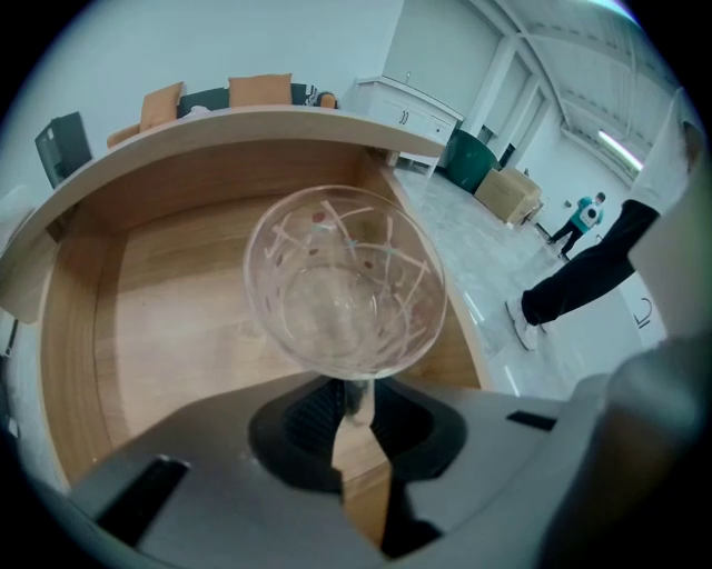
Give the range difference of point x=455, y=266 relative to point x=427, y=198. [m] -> approximately -0.482 meters
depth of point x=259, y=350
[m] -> approximately 0.111 meters
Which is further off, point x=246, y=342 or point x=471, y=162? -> point x=471, y=162
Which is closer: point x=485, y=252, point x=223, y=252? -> point x=223, y=252
